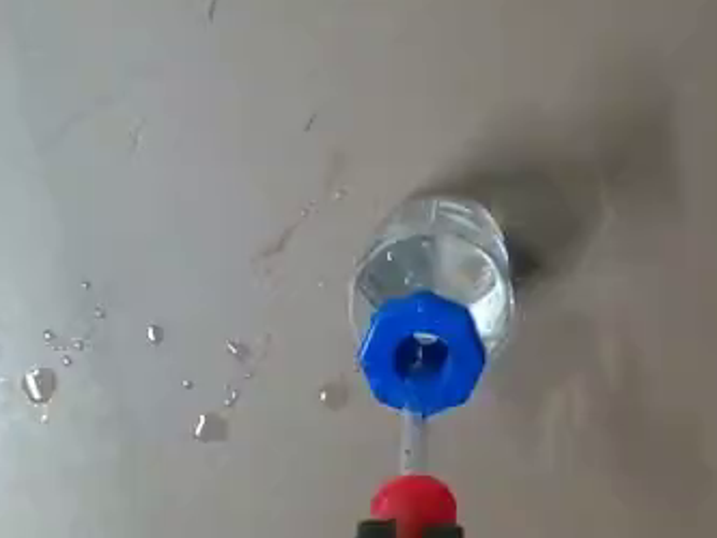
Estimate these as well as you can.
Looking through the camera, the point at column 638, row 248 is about 32.4 centimeters away.
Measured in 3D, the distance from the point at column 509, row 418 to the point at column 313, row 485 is 9.1 centimeters.
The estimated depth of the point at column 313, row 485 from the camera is 36.9 centimeters.
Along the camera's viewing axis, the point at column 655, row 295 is 32.9 centimeters out.
